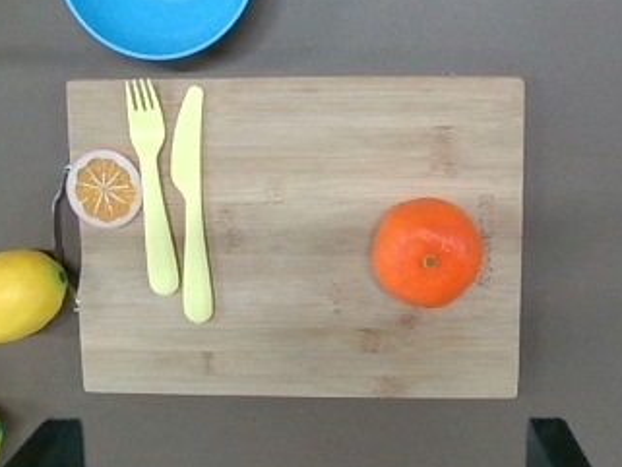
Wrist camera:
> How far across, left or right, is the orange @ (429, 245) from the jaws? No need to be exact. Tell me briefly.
The left/right gap between the gripper fingers and the orange @ (429, 245) measures 58mm to the right.
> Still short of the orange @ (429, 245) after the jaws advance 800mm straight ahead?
no
